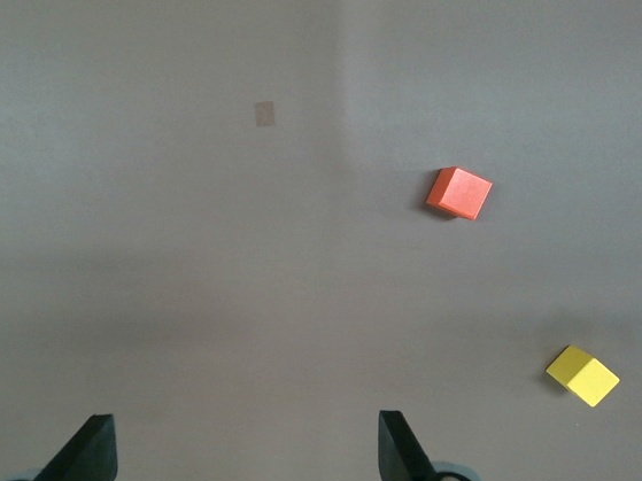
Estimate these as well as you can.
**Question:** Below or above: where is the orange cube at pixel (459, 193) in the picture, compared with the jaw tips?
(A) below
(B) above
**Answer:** B

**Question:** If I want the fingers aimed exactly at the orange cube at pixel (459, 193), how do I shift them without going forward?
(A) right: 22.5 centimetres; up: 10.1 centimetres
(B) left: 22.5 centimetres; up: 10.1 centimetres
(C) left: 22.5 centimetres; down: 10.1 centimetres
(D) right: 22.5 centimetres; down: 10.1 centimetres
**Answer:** A

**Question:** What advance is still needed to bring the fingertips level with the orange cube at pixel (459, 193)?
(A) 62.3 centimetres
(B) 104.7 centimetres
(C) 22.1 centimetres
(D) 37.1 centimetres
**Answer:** D

